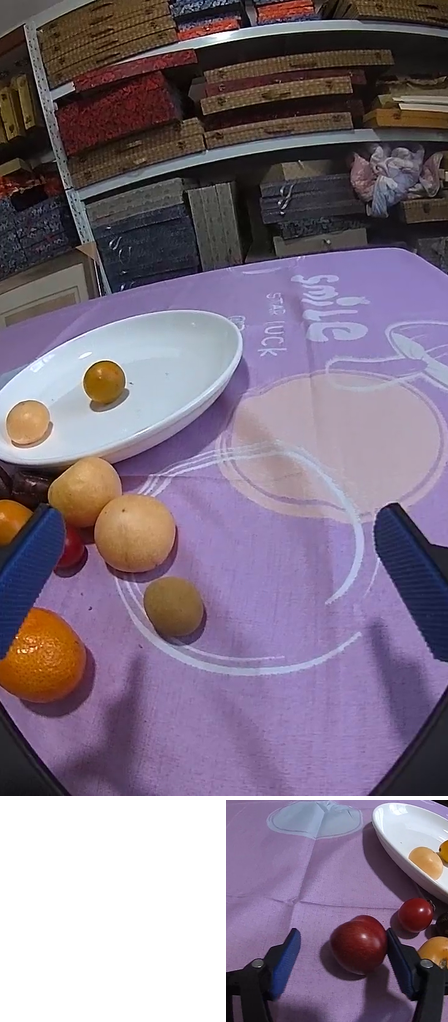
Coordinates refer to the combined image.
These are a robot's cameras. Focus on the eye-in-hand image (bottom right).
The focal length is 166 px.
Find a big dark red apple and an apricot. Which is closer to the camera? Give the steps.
Big dark red apple: pixel (359, 947), depth ≈ 9.5 cm
Apricot: pixel (427, 863), depth ≈ 16.4 cm
Comparison: 9.5 < 16.4
Closer: big dark red apple
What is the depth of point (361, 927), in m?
0.101
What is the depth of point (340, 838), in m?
0.223
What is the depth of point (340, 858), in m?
0.194
